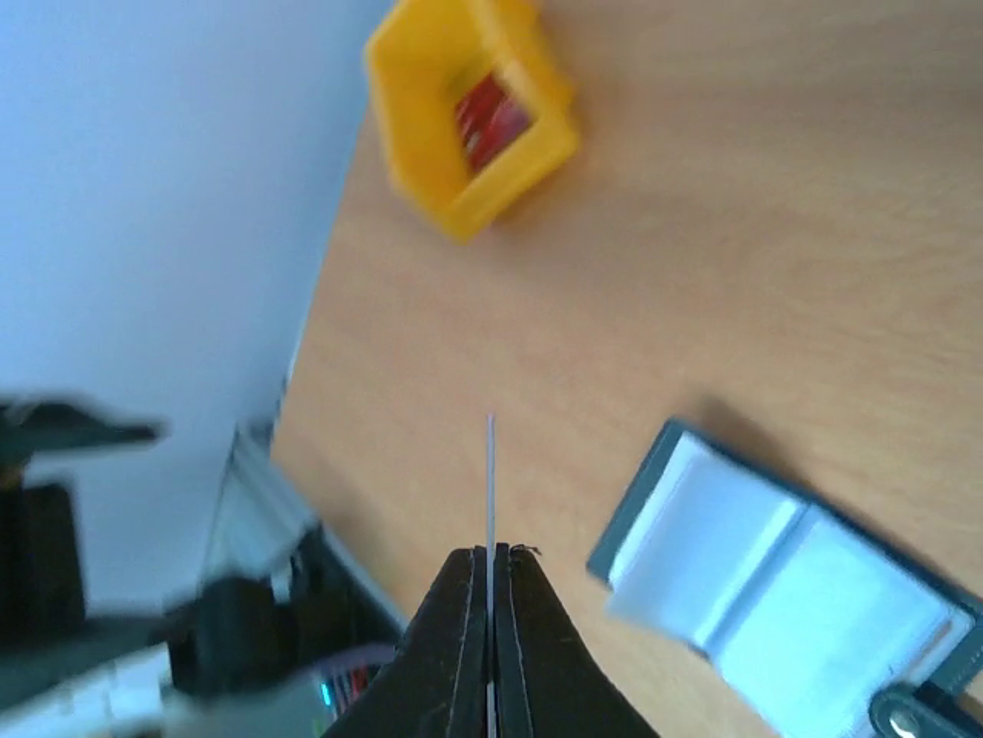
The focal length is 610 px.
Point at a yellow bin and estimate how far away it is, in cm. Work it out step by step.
Pixel: (435, 49)
Edges: (381, 132), (572, 86)
Apparent size = √((572 − 381)² + (132 − 86)²) = 196 px
True size ≈ 14.2 cm
Distance = focal length × true size / apparent size = 610 × 14.2 / 196 = 44.2 cm
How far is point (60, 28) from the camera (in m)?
0.505
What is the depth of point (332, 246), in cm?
64.2
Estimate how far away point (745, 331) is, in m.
0.320
